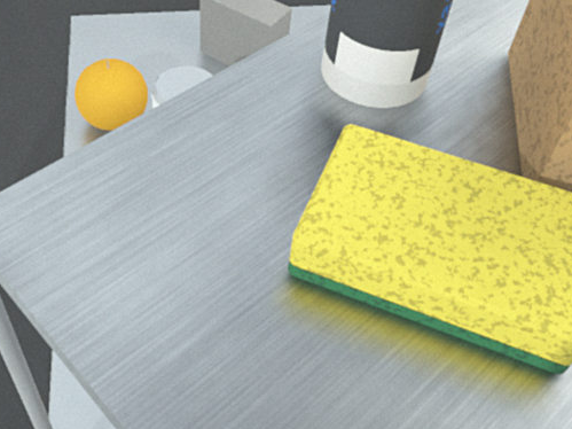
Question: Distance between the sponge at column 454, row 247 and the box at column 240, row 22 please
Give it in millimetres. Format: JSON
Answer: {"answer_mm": 598}

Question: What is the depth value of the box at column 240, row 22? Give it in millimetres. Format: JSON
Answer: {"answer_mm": 811}

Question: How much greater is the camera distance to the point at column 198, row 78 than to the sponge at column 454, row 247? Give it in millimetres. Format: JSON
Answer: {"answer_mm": 391}

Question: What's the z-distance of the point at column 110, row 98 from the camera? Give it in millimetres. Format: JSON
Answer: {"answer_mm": 727}

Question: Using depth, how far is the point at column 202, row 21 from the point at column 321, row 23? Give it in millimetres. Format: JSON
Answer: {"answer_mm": 478}

